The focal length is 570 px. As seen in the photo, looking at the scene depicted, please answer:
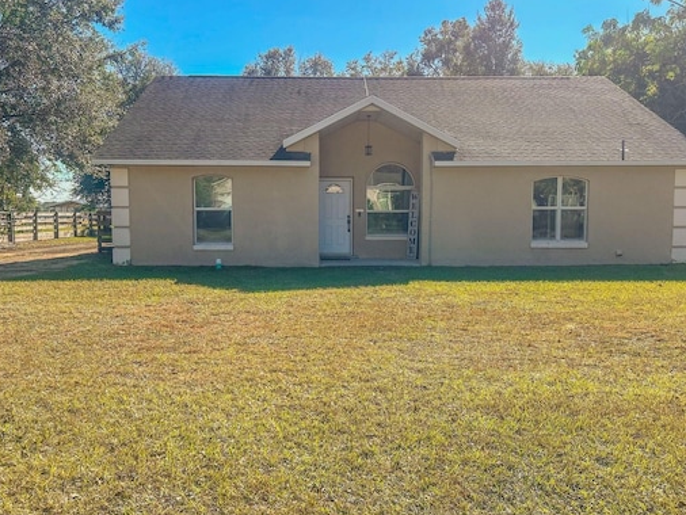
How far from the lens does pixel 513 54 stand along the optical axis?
4075 centimetres

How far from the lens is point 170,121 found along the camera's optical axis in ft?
48.5

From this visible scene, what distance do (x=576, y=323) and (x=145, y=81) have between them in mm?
32704

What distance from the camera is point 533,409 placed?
4426mm

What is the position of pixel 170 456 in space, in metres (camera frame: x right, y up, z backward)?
(-1.12, -1.28, -3.67)

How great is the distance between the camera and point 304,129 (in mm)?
13573

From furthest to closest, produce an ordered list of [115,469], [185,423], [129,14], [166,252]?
1. [129,14]
2. [166,252]
3. [185,423]
4. [115,469]

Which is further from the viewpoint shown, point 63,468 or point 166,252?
point 166,252

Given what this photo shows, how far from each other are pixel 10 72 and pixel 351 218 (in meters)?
12.9

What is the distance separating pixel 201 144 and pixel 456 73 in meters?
30.8

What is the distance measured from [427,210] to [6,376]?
9963mm

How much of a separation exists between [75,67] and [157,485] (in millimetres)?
19684

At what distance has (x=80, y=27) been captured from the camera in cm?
2052

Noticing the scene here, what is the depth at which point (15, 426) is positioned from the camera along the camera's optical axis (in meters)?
4.13

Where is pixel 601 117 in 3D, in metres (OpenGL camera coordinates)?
(6.98, 3.80, -15.41)

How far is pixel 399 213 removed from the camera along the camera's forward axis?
15.2 metres

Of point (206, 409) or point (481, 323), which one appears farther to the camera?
point (481, 323)

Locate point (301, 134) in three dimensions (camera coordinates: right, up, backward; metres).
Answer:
(-0.93, 2.77, -12.82)

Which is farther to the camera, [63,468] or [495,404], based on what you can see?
[495,404]

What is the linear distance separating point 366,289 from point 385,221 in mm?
5240

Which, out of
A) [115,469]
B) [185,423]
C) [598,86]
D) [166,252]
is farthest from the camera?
[598,86]

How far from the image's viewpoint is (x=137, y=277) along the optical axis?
1171 cm

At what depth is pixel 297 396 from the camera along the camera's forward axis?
186 inches
